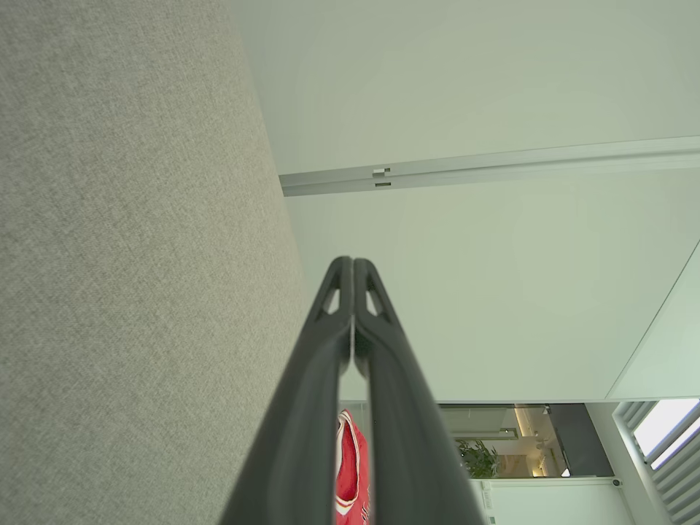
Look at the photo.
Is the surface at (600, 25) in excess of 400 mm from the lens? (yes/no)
Yes.
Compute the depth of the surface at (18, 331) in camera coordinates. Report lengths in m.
Its depth is about 0.118 m.
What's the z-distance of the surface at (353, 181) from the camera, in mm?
Its depth is about 765 mm.
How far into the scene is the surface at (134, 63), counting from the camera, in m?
About 0.170 m.
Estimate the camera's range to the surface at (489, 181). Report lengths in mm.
I'd say 756 mm.
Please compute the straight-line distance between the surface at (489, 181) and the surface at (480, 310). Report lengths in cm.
Close to 38.2 cm.
